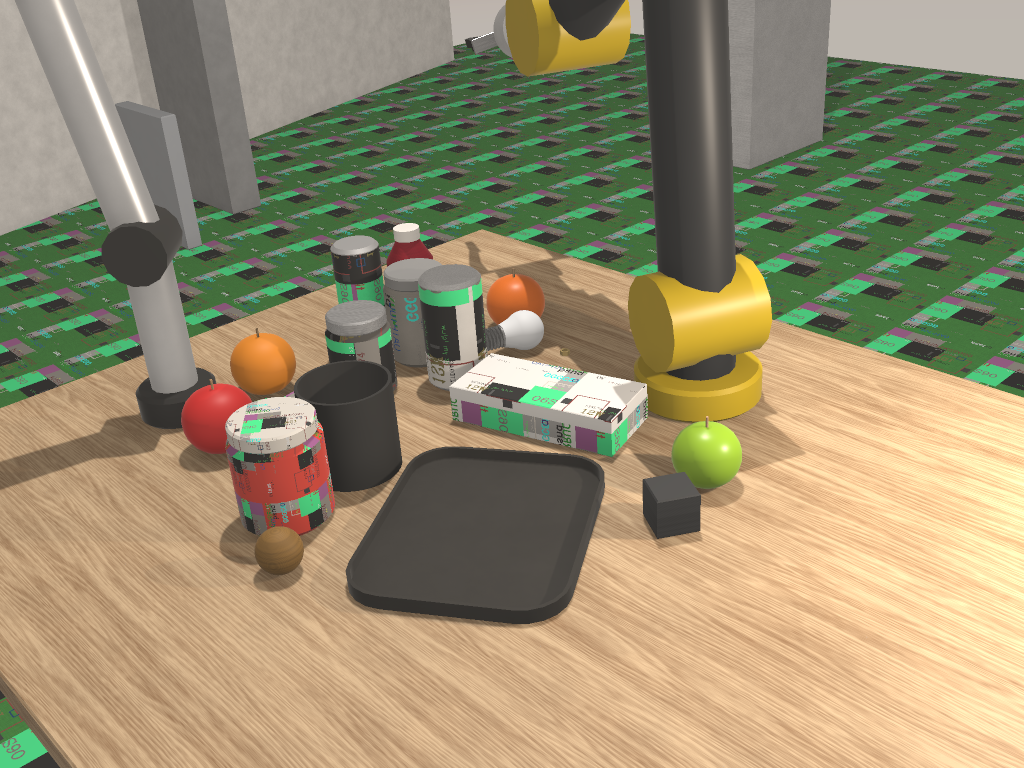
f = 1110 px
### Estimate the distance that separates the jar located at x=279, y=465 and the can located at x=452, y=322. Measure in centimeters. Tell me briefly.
28.9 cm

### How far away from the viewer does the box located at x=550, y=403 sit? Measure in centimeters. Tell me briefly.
Close to 106.8 cm.

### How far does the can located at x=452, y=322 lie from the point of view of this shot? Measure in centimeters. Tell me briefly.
Depth: 114.6 cm.

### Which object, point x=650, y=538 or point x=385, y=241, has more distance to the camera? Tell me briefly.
The more distant is point x=385, y=241.

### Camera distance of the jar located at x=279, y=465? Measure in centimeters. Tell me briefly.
92.5 cm from the camera.

